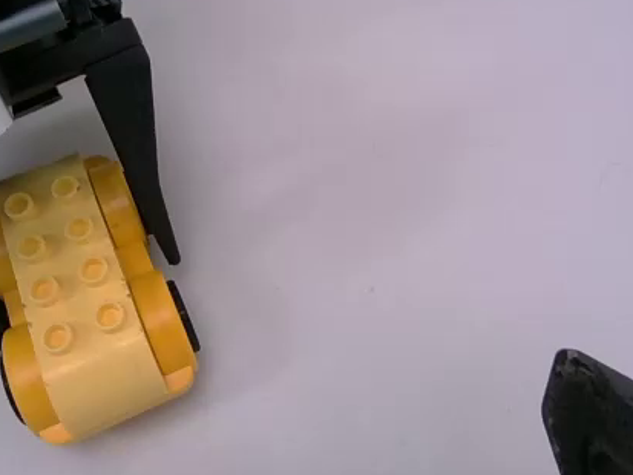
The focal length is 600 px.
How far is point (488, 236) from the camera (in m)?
0.24
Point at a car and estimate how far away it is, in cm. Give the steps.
Position in the image: (88, 291)
Endpoints: (29, 170), (123, 421)
Span in pixels = sqrt((123 - 29)**2 + (421 - 170)**2) = 268 px
True span ~ 9.0 cm
Distance from the camera = focal length * true span / span in pixels = 600 * 9.0 / 268 = 20.1 cm
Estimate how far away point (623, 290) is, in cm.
23.4
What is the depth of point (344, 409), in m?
0.21
